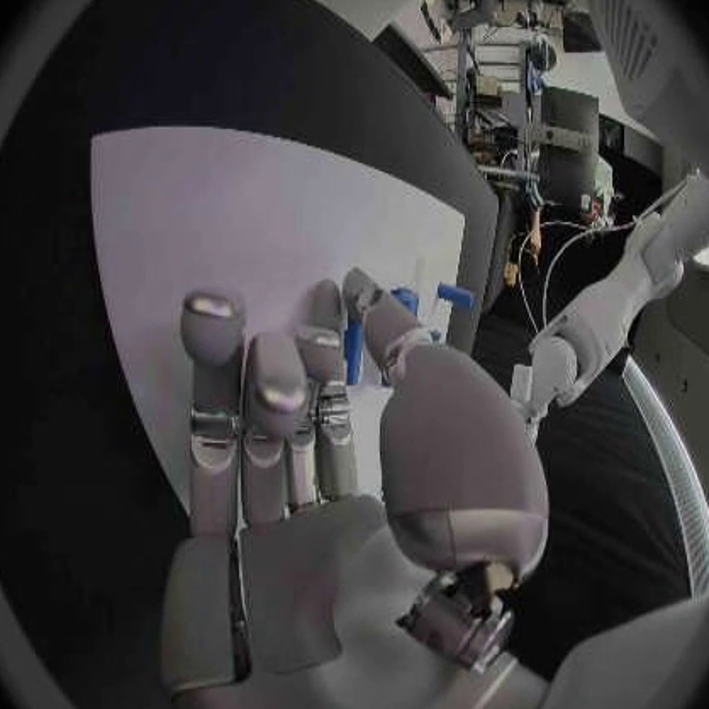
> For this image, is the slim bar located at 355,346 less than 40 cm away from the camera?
Yes
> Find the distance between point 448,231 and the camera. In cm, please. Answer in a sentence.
Point 448,231 appears at a camera distance of 25.4 cm.
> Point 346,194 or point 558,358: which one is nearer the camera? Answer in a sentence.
Measured from the camera, the closer of point 346,194 and point 558,358 is point 346,194.
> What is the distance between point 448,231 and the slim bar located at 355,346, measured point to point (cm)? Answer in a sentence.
The slim bar located at 355,346 lies at a distance from point 448,231 of about 19.8 cm.
